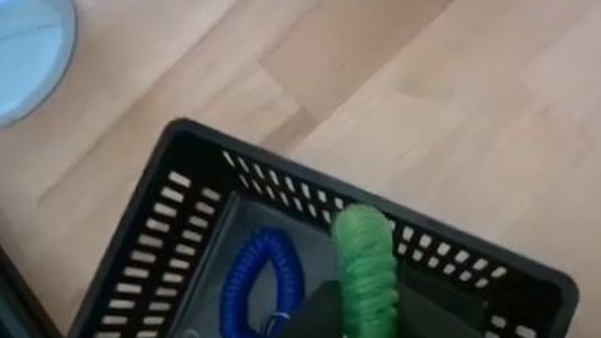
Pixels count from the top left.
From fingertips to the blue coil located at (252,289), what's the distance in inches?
Around 4.3in, I'd say.

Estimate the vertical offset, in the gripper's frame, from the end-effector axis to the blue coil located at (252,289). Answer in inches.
It's 1.8in down in the gripper's frame.

